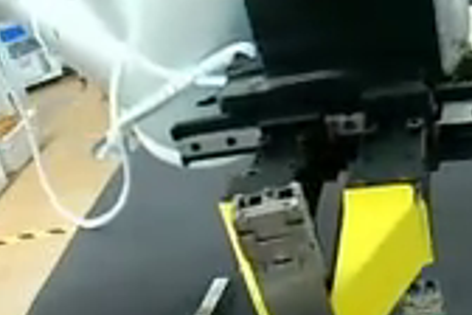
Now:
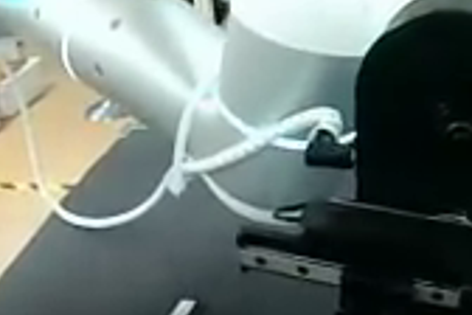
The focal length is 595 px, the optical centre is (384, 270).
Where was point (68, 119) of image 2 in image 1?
[75, 161]
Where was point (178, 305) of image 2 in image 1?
[212, 283]
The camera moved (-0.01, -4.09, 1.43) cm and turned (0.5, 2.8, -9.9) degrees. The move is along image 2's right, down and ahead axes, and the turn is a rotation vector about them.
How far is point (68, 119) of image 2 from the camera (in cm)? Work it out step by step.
Same point in image 1: (75, 161)
Lens distortion: too large to triangulate
Depth by eye ≈ 264.2 cm
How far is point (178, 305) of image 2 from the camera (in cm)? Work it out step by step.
Same point in image 1: (212, 283)
Lens distortion: too large to triangulate
Depth by eye ≈ 48.6 cm
